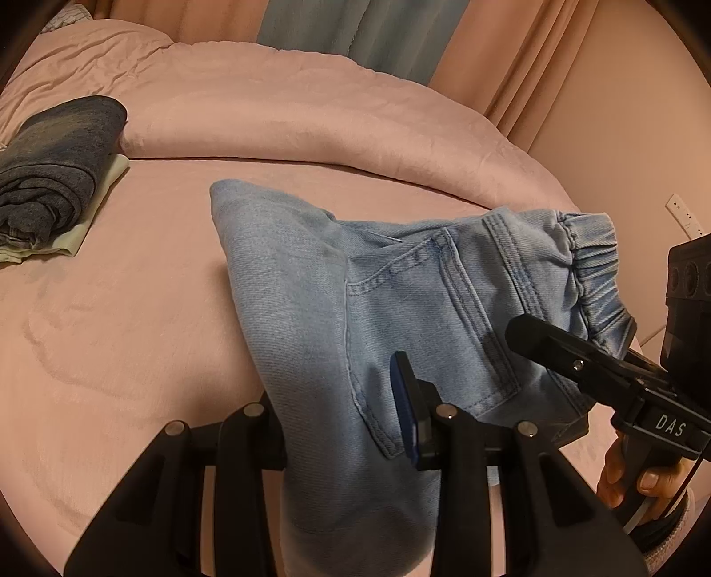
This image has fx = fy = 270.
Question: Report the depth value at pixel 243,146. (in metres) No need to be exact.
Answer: Roughly 0.30 metres.

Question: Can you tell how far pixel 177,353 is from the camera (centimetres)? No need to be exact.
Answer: About 15 centimetres from the camera.

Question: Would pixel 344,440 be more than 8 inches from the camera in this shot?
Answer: nope

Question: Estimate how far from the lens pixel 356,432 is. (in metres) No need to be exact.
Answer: Roughly 0.11 metres.

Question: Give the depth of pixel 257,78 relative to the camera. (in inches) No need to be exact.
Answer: 16 inches from the camera.

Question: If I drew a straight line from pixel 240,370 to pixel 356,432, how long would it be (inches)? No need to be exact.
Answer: About 4 inches, straight-line.

